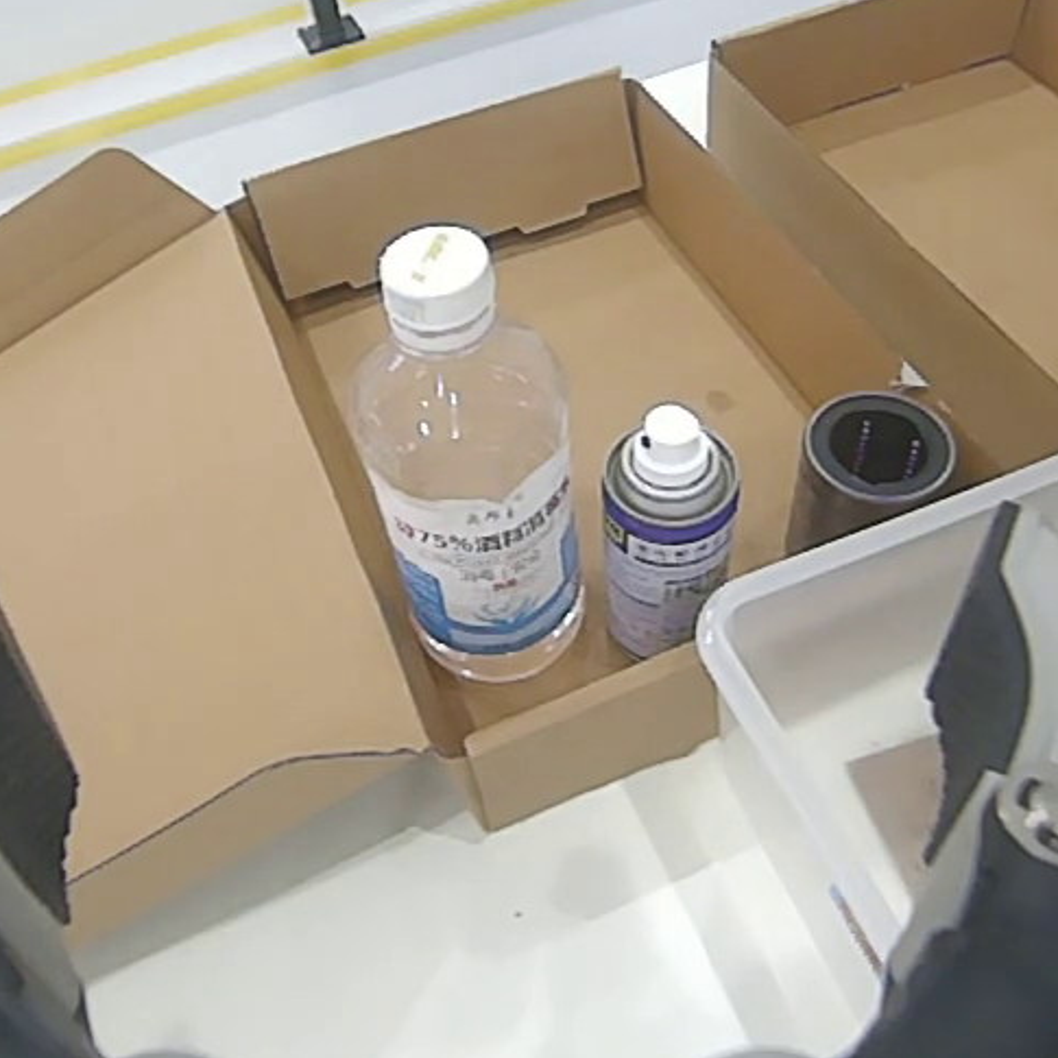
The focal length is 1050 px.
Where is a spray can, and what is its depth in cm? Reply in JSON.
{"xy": [670, 491], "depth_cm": 32.8}
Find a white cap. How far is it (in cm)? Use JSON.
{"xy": [439, 275], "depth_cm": 27.6}
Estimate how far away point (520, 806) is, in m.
0.356
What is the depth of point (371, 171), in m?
0.522
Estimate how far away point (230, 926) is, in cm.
35.4
